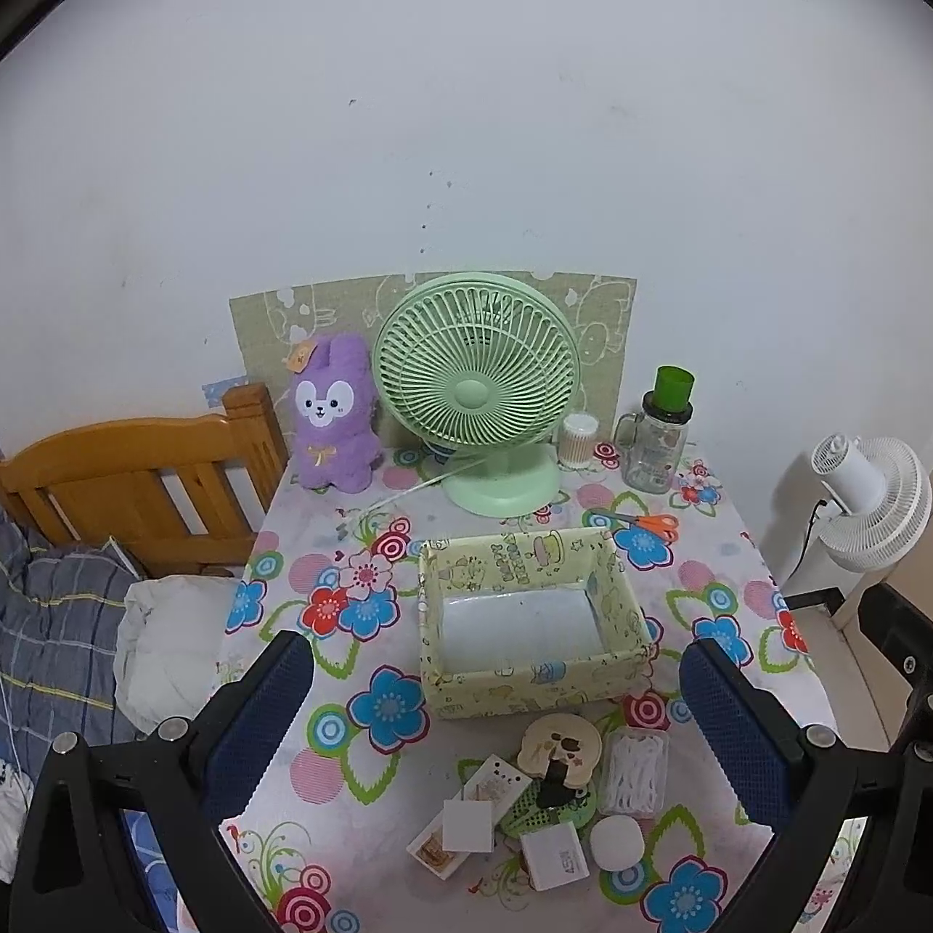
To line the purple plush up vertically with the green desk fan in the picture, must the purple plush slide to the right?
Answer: yes
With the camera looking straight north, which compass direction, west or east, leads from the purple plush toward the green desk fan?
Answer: east
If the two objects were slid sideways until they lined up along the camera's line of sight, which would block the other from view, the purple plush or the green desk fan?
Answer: the green desk fan
